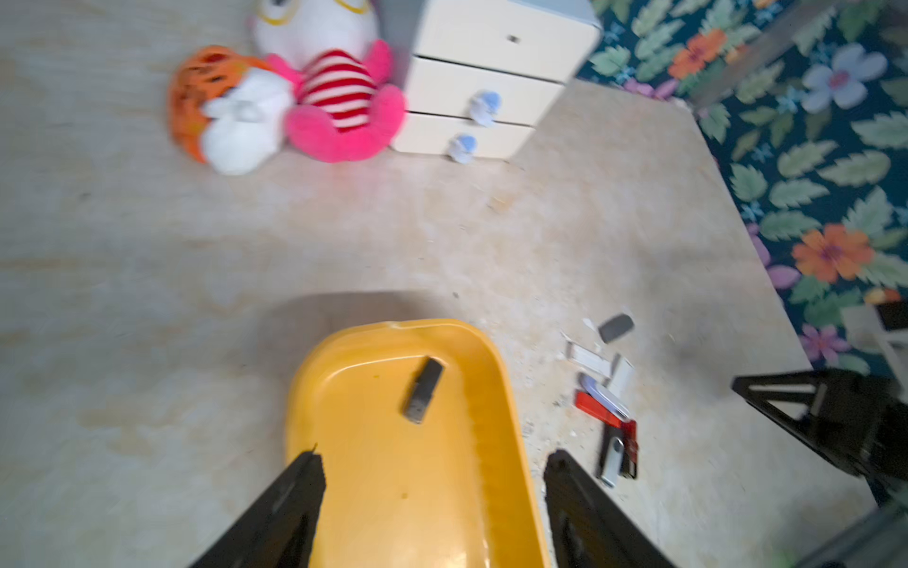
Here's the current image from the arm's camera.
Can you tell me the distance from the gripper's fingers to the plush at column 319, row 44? 35.4 centimetres
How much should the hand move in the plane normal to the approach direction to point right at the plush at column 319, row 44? left: 11.5 centimetres, then up: 14.3 centimetres
